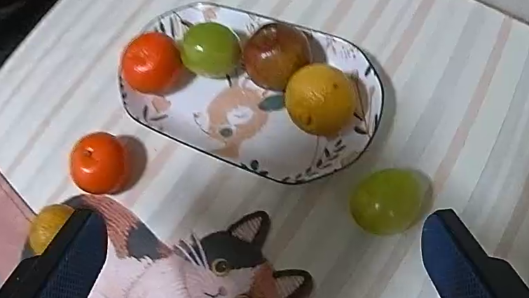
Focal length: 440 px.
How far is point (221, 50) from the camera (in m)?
0.42
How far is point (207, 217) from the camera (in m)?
0.39
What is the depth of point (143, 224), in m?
0.40
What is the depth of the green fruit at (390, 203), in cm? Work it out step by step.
True size ~ 5.4 cm
Opposite edges: (390, 167), (390, 235)
Apparent size = 235 - 167 = 68 px
Distance from the camera = focal length * true size / apparent size = 440 * 5.4 / 68 = 34.9 cm
